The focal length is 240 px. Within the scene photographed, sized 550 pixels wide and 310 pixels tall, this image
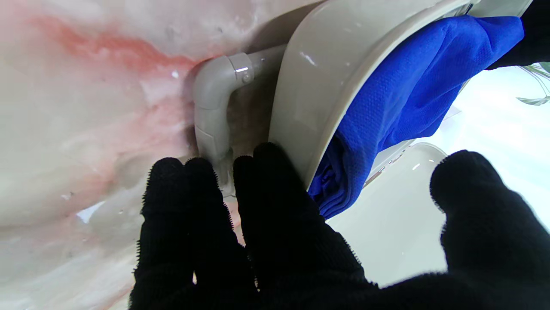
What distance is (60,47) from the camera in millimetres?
79

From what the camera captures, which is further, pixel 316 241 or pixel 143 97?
pixel 143 97

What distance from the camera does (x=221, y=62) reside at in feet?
0.36

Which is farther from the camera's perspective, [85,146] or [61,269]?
[61,269]

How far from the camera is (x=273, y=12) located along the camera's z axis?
12.6 centimetres

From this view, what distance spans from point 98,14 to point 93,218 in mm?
114

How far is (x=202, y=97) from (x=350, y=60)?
0.07 m

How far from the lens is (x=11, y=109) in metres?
0.08

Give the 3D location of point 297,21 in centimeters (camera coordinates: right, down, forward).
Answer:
(1.3, -7.9, 14.0)

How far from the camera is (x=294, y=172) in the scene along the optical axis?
114mm

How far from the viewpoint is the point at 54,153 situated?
10.0 cm

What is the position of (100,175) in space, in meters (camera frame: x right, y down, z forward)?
(-0.093, 0.011, 0.122)

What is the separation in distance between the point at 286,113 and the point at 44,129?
10.0cm

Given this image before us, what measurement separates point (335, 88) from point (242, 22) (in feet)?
0.21

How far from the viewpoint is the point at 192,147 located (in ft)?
0.48

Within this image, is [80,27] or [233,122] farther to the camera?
[233,122]

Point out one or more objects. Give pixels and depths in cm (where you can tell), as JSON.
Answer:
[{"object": "outer wall", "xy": [313, 95], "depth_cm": 9.7}, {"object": "shirt", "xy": [399, 95]}, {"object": "handle tube", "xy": [213, 103], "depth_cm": 11.3}]

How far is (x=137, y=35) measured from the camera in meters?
0.09
